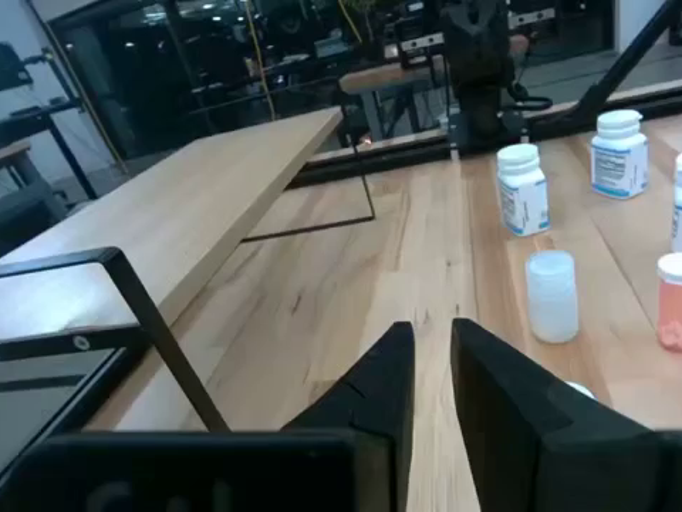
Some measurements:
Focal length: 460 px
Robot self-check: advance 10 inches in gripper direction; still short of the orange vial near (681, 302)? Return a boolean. false
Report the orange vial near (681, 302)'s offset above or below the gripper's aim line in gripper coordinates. 6.4 centimeters down
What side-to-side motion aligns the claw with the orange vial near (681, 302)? 17.0 centimeters right
